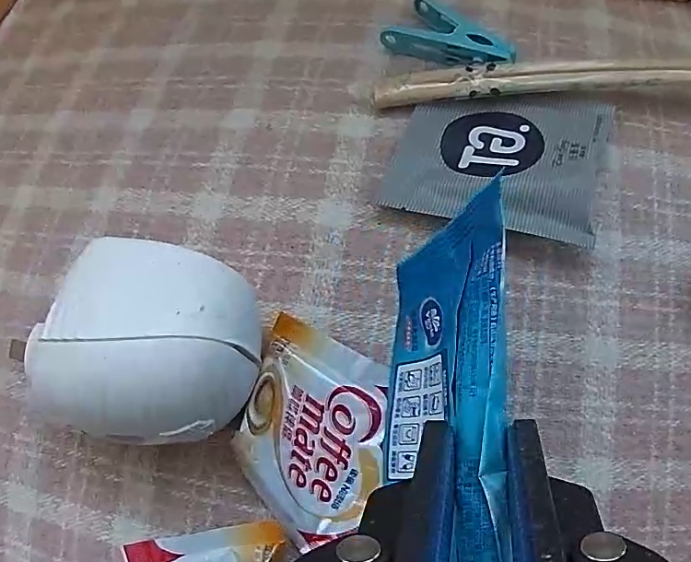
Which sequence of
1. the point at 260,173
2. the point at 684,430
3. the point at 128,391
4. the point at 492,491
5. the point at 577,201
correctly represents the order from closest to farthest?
1. the point at 492,491
2. the point at 128,391
3. the point at 684,430
4. the point at 577,201
5. the point at 260,173

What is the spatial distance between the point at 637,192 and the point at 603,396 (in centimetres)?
8.0

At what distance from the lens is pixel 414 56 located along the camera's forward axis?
8.75 inches

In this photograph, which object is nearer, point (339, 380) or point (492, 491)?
point (492, 491)

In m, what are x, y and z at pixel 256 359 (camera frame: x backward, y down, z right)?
(-0.152, 0.021, -0.024)

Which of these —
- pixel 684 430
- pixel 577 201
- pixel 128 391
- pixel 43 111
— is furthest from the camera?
pixel 43 111

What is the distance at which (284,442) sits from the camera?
0.526 ft

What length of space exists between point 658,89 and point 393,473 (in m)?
0.189

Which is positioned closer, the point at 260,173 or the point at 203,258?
the point at 203,258

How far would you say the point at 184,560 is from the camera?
6.07 inches

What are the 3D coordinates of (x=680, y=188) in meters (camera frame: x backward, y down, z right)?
(-0.186, -0.036, 0.125)

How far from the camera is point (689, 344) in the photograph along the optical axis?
16.3 cm

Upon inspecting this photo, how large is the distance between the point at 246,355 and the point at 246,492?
0.048m

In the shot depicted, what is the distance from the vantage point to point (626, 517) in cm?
14.5

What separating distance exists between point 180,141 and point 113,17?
0.110 meters

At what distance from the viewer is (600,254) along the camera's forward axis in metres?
0.179

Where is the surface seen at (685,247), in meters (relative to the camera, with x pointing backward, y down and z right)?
(-0.176, -0.013, 0.121)

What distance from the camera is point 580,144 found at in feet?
0.605

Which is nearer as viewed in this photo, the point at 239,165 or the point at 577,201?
the point at 577,201

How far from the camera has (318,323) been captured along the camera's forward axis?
18.2cm

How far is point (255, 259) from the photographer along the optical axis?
194mm

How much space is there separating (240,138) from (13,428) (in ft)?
0.465

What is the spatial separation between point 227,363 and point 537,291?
10.1 cm
